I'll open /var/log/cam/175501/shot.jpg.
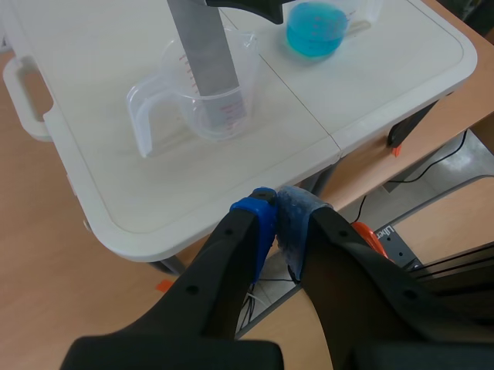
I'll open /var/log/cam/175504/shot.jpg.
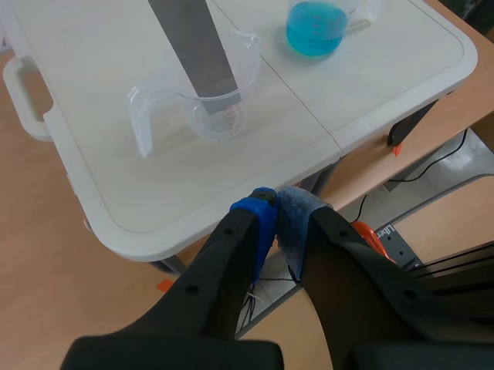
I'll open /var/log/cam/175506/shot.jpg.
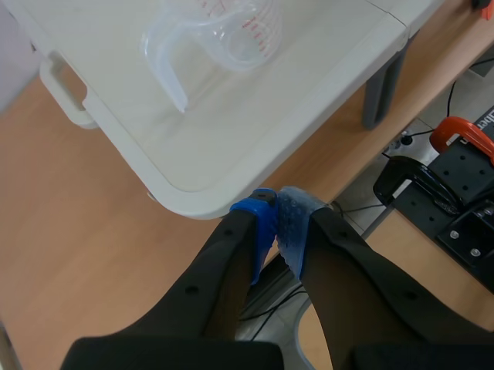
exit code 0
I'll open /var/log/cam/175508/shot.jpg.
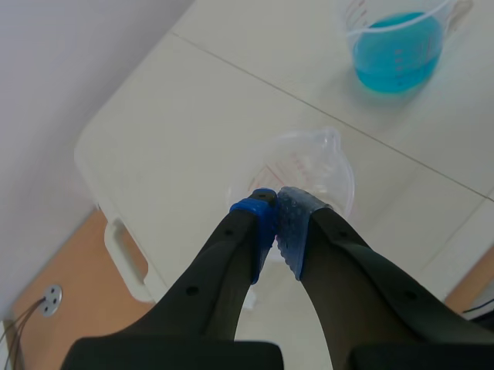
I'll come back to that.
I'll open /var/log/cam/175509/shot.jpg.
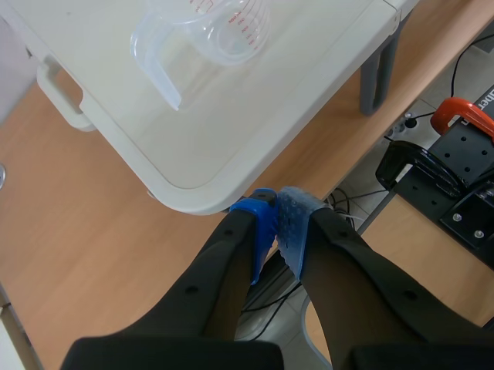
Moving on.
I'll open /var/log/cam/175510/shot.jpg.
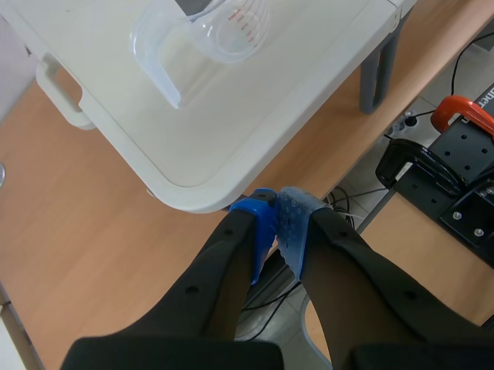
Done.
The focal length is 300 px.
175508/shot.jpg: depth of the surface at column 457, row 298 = 21.8 centimeters
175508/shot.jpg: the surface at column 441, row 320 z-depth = 6.0 centimeters
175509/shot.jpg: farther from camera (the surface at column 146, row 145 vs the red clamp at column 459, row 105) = the red clamp at column 459, row 105
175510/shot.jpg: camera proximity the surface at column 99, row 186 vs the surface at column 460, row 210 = the surface at column 460, row 210
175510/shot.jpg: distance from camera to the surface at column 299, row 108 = 26.9 centimeters
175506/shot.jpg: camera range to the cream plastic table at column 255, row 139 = 28.1 centimeters
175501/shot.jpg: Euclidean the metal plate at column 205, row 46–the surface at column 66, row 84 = 19.2 centimeters
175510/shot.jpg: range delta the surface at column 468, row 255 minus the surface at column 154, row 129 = 7.0 centimeters
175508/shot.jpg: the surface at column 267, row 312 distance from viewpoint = 26.8 centimeters
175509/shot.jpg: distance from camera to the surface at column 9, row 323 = 61.2 centimeters
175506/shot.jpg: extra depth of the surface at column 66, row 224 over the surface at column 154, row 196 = 29.6 centimeters
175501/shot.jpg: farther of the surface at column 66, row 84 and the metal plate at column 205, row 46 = the surface at column 66, row 84
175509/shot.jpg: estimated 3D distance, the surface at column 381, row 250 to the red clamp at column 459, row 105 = 21.7 centimeters
